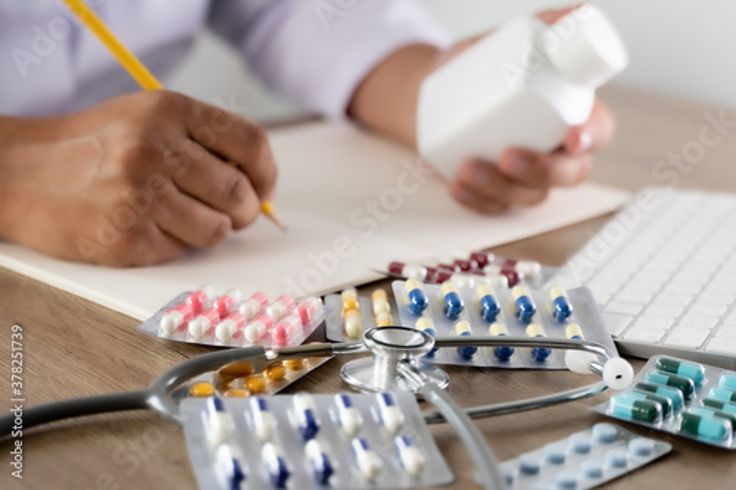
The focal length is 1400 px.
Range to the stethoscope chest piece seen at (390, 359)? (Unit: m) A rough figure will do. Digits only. 0.56
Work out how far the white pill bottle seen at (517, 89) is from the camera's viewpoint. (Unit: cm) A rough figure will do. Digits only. 75
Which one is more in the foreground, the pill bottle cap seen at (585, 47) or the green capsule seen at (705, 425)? green capsule
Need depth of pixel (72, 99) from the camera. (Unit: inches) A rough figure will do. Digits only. 36
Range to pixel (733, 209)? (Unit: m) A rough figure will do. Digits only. 0.82
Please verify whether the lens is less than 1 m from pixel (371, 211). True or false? True.
